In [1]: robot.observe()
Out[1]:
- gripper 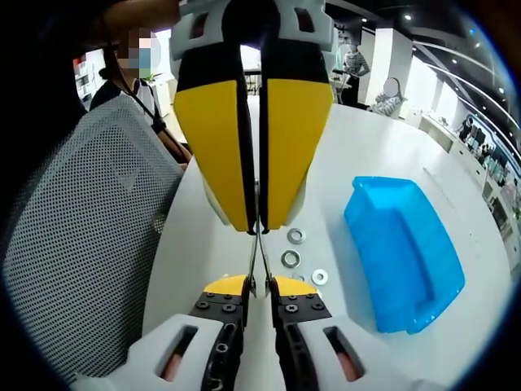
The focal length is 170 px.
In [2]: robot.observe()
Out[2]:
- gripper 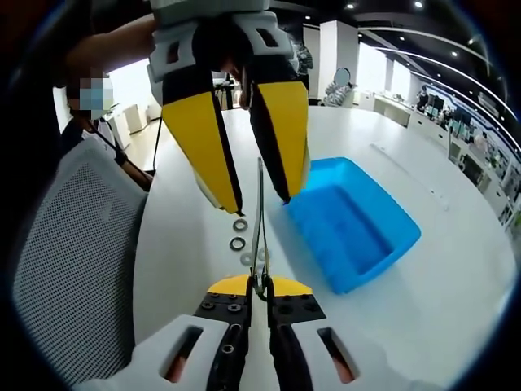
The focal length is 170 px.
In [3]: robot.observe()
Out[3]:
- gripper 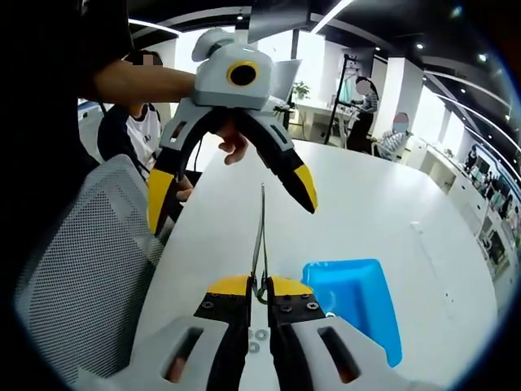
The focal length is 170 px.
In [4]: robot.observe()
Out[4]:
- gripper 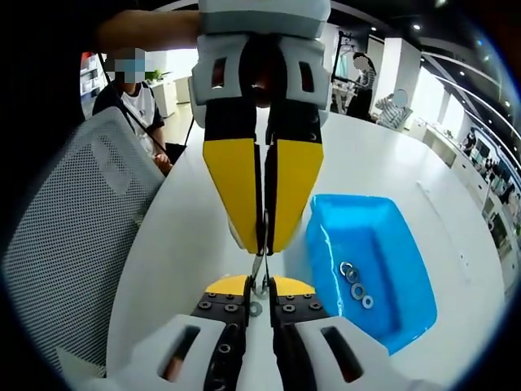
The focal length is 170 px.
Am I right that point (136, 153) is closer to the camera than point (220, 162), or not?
No
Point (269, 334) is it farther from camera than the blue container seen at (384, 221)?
No
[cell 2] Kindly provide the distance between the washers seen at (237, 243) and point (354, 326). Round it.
Around 16 centimeters
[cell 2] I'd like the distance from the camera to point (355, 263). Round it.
Around 17 centimeters
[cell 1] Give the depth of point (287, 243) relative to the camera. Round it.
Around 17 centimeters
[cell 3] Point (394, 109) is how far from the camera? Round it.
Around 260 centimeters
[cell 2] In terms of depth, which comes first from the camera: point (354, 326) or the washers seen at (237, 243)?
Point (354, 326)
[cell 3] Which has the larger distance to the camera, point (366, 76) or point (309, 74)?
Point (309, 74)
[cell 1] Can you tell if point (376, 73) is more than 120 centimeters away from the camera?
Yes
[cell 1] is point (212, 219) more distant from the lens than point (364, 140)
No
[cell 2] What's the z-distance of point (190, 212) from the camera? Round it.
Around 23 centimeters
